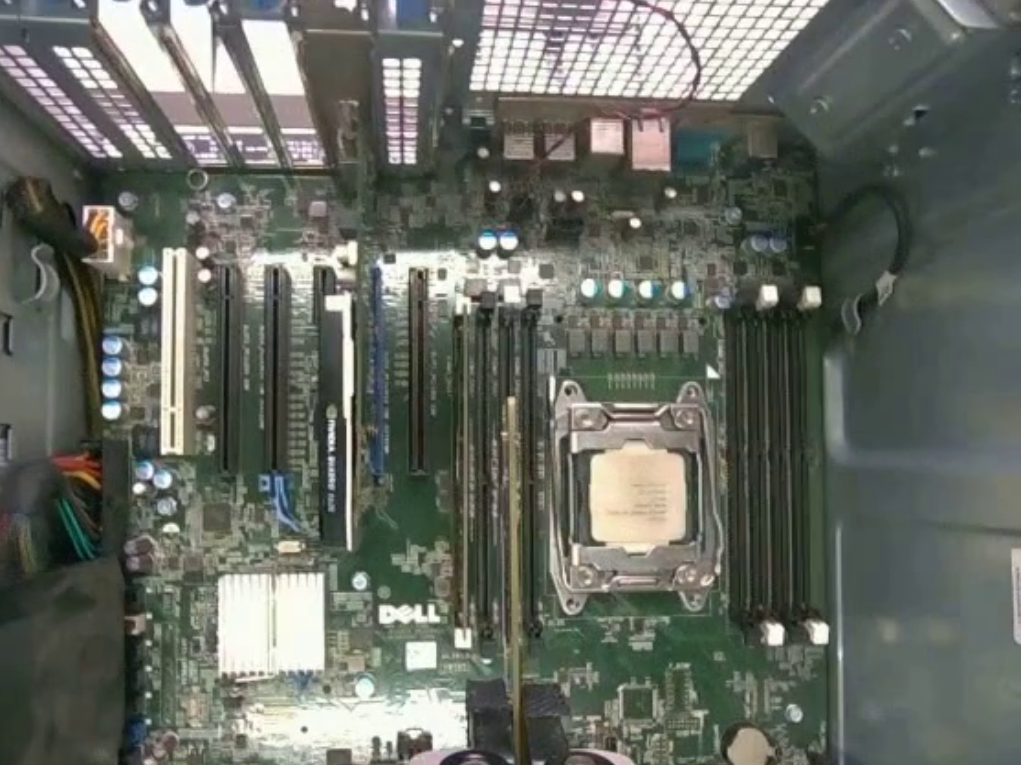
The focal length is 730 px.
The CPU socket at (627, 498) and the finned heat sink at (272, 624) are 0.161 meters apart.
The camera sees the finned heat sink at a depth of 0.303 meters.
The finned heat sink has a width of 0.044 meters.
